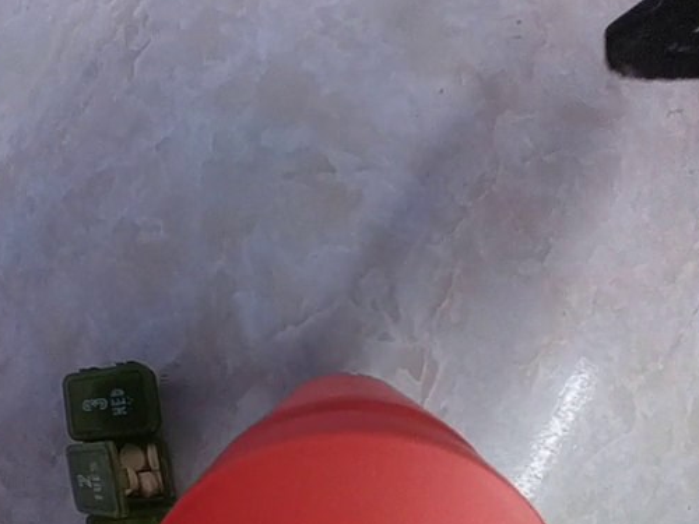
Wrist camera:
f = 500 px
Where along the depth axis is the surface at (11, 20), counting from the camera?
around 25.7 centimetres
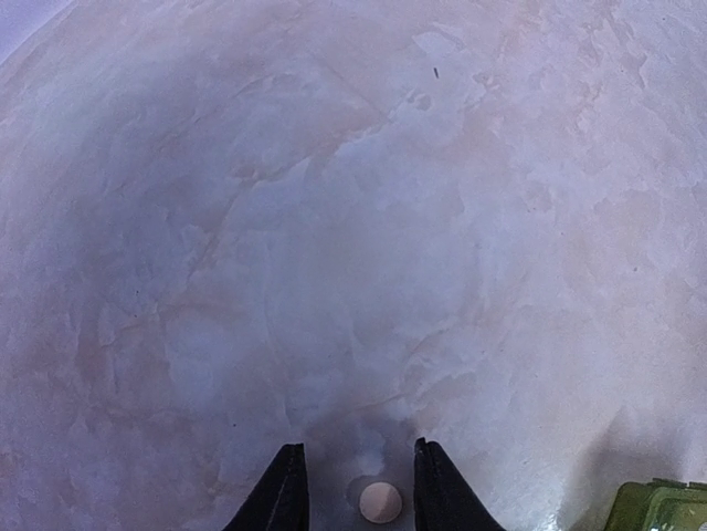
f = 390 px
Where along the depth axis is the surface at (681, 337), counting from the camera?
around 10.1 centimetres
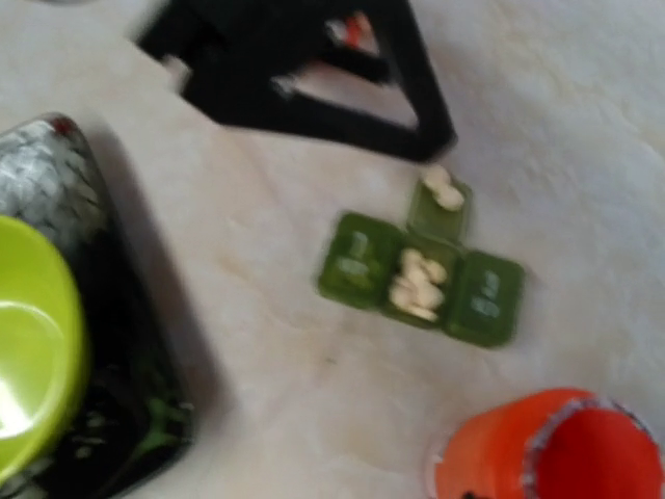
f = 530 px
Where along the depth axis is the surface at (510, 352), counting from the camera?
around 23.9 centimetres
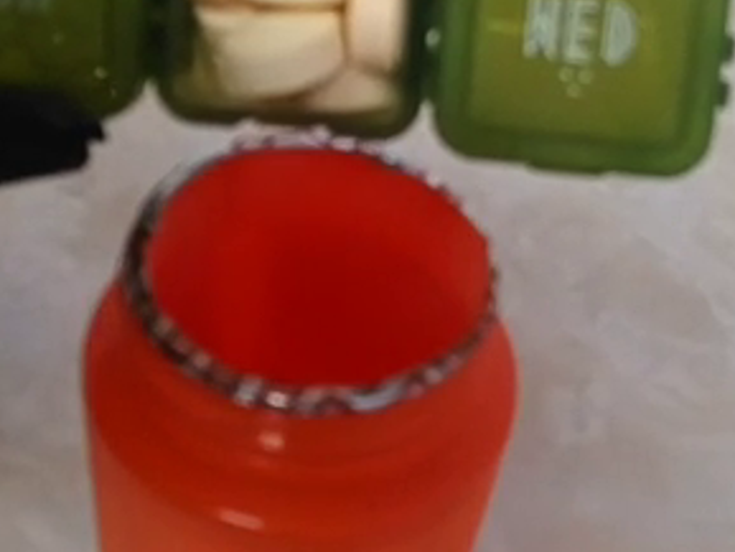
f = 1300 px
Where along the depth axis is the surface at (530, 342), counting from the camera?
around 27.5 centimetres
